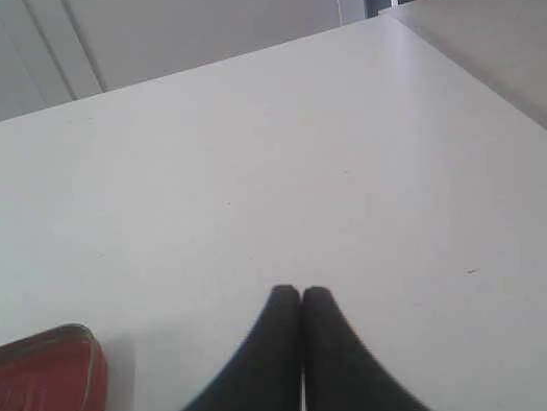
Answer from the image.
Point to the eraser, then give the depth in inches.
This image doesn't seem to have an eraser in it.
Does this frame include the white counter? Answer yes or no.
yes
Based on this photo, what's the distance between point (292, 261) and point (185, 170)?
7.1 inches
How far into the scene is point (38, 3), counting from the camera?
40.4 inches
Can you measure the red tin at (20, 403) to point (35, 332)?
2.9 inches
